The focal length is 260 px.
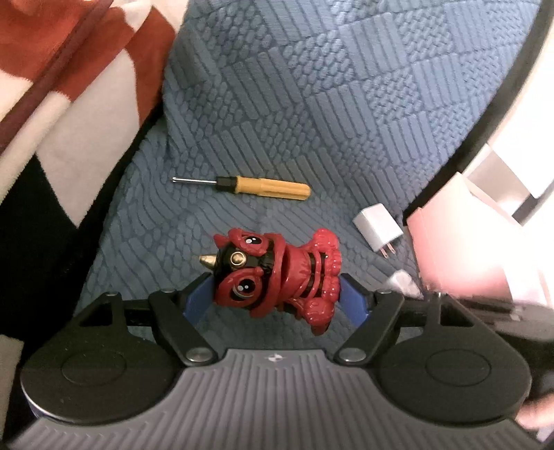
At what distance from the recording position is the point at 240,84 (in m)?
0.24

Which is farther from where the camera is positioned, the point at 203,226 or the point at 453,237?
the point at 453,237

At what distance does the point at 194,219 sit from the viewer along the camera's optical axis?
24.7 centimetres

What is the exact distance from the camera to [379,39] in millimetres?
204

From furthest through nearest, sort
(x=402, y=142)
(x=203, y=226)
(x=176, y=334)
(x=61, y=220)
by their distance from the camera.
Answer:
(x=402, y=142)
(x=203, y=226)
(x=61, y=220)
(x=176, y=334)

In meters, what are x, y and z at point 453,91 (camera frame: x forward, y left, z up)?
(0.229, -0.210, 0.146)

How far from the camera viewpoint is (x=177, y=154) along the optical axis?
260 mm

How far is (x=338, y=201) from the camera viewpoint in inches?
13.45

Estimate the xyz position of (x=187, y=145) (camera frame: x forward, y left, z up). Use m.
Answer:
(0.263, 0.096, 0.075)

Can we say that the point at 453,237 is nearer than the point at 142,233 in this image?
No

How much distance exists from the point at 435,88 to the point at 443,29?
0.07 m

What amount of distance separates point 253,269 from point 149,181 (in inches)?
6.47

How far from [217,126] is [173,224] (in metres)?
0.11

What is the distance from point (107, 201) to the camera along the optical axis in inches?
7.69

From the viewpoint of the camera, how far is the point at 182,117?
0.25 metres

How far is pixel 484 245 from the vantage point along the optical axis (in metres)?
0.23

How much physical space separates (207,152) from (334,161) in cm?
14.8

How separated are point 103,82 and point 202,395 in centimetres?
19.3

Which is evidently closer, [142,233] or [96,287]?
[96,287]

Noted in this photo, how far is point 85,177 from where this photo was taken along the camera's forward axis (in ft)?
0.50

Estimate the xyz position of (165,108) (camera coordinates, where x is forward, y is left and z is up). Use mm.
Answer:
(235, 113, 109)

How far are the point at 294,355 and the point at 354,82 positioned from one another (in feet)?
0.85

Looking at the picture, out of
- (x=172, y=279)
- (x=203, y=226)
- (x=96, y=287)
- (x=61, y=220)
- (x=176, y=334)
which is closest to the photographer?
(x=176, y=334)
